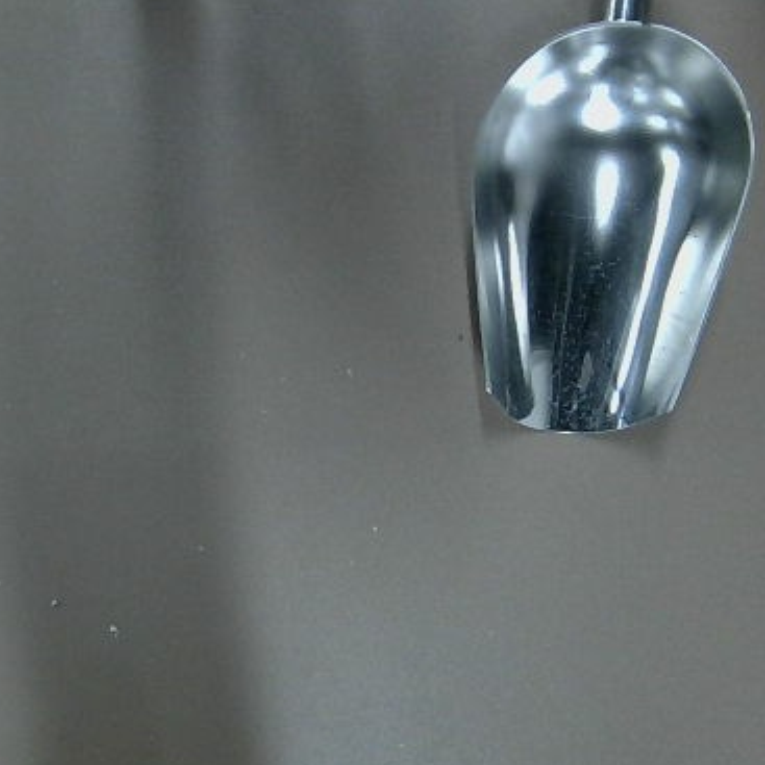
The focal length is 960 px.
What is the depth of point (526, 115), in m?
0.35
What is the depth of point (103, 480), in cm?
39.1
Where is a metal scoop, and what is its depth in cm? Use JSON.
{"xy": [615, 138], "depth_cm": 34.4}
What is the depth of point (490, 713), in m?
0.38
